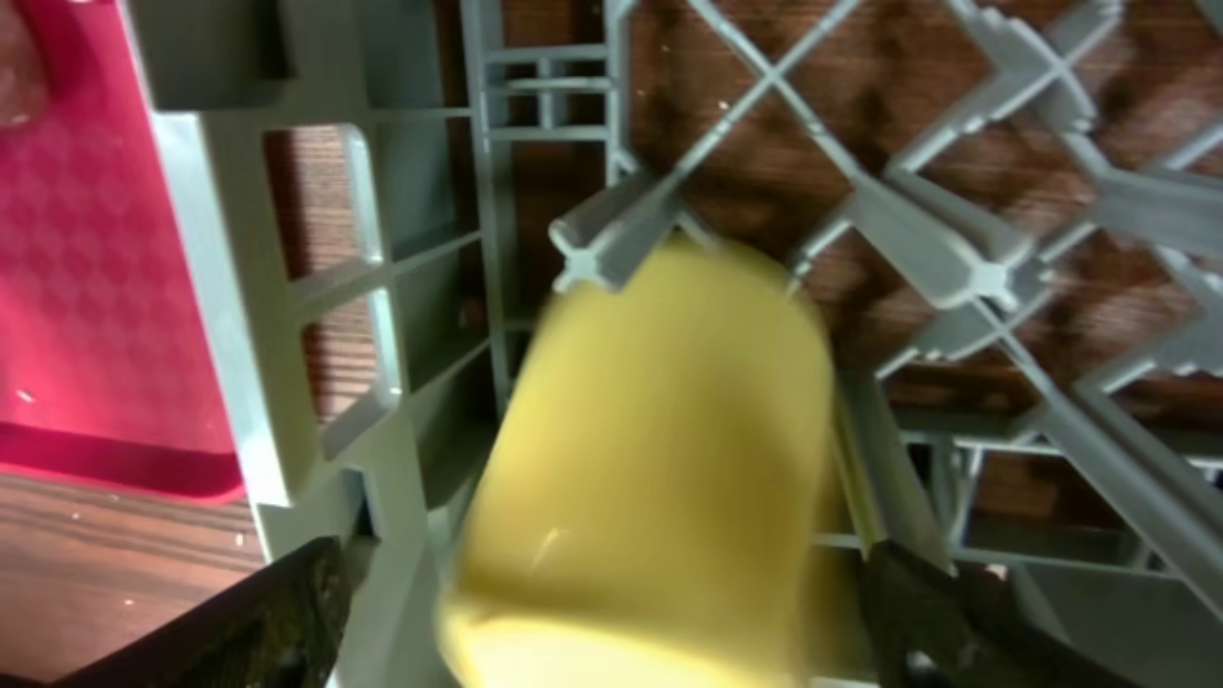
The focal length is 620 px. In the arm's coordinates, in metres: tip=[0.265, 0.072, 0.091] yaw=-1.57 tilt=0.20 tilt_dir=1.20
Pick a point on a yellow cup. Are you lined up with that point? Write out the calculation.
Yellow cup: at (641, 476)
Spot straight below the gripper: (614, 535)
Error right in the picture ≈ 0.003 m
Error up in the picture ≈ 0.006 m
Picture right, in the arm's axes = (cos(yaw), sin(yaw)) = (cos(-1.57), sin(-1.57)) = (0.001, -1.000)
Picture up, in the arm's axes = (-sin(yaw), cos(yaw)) = (1.000, 0.001)
Move = error right · picture right + error up · picture up = 0.003 · (0.001, -1.000) + 0.006 · (1.000, 0.001) = (0.006, -0.003) m
Target = tip + move = (0.265, 0.072) + (0.006, -0.003) = (0.271, 0.069) m
Distance to move = √(0.006² + (-0.003)²) = 0.007 m
Lined up (within 0.02 m)? 0.007 < 0.02, so yes
